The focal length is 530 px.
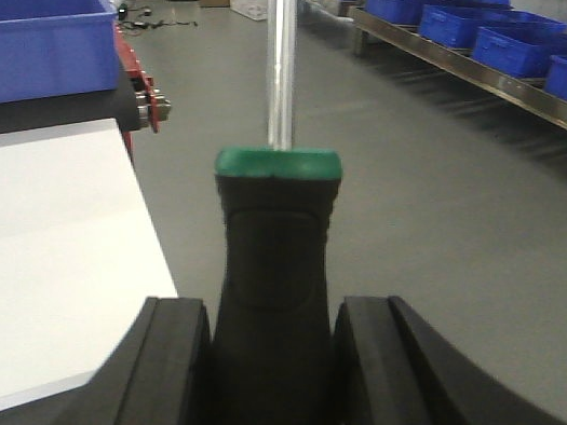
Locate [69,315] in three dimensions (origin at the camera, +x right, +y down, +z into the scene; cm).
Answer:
(-27.4, 13.2, 68.8)

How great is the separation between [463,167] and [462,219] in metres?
0.433

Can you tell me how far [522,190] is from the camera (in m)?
2.325

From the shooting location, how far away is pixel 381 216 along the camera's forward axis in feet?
7.049

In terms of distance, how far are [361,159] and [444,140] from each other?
1.592ft

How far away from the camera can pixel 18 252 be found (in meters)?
0.786

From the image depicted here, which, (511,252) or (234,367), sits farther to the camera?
(511,252)

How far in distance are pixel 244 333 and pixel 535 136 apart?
2975 mm

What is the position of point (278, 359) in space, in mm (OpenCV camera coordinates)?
(-1, 28, 102)

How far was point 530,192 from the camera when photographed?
231.0 centimetres

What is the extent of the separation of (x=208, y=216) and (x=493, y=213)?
45.09 inches

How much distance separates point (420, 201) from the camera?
7.352 ft

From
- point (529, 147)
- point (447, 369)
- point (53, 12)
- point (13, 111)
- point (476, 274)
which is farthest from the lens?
point (529, 147)

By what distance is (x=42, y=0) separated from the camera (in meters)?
1.300

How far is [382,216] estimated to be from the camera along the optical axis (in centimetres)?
214.9

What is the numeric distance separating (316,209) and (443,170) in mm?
2471

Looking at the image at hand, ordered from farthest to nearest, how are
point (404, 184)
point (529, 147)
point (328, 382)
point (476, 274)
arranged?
point (529, 147), point (404, 184), point (476, 274), point (328, 382)

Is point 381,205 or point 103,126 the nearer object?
point 103,126

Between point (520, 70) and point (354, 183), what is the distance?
3.016 feet

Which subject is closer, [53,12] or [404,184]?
[53,12]

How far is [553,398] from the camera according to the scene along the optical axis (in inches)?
58.02

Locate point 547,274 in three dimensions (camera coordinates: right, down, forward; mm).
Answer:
(909, 213, 1883)

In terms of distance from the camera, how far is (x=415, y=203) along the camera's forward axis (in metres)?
2.232
